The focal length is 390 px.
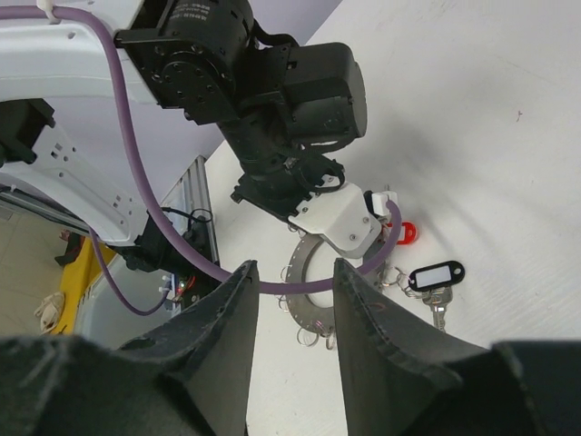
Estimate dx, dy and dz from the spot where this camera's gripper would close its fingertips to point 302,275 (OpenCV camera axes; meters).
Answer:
(0.013, 0.049, 0.315)

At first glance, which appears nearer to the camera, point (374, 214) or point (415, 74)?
point (374, 214)

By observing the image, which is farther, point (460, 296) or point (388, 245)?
point (388, 245)

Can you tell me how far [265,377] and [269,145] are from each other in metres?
0.27

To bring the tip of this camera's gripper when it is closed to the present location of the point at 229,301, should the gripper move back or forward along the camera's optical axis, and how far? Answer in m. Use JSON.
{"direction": "back", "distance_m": 0.049}

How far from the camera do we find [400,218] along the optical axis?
0.36 m

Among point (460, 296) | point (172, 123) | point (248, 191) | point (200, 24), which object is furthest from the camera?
point (172, 123)

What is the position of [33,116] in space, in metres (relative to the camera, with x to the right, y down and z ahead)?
(-0.261, -0.103, 0.401)

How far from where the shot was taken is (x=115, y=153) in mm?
844

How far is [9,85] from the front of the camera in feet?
0.99

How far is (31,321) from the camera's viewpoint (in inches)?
109.78

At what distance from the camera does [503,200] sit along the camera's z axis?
32.5 centimetres

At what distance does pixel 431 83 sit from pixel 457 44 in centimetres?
5.3

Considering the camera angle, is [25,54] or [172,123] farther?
[172,123]

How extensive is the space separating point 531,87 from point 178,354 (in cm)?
40.0

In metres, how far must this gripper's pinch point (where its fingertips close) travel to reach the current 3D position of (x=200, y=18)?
0.18

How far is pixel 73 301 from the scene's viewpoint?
106.24 inches

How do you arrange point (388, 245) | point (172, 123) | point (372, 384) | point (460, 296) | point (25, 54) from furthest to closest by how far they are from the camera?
1. point (172, 123)
2. point (388, 245)
3. point (460, 296)
4. point (25, 54)
5. point (372, 384)

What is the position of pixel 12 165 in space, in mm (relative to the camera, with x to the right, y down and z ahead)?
(-285, -53, 404)

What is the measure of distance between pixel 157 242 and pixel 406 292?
17.41 inches

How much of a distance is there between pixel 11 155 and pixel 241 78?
27.1cm

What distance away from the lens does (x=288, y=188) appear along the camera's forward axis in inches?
14.18

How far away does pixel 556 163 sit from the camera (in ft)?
1.00

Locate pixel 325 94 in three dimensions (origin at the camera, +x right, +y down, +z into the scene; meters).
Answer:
(0.024, -0.086, 0.273)

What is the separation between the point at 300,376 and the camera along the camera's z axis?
402mm

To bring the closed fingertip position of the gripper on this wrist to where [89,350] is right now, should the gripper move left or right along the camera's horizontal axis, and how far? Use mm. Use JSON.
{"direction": "left", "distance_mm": 20}

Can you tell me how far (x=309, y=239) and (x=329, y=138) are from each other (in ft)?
0.67
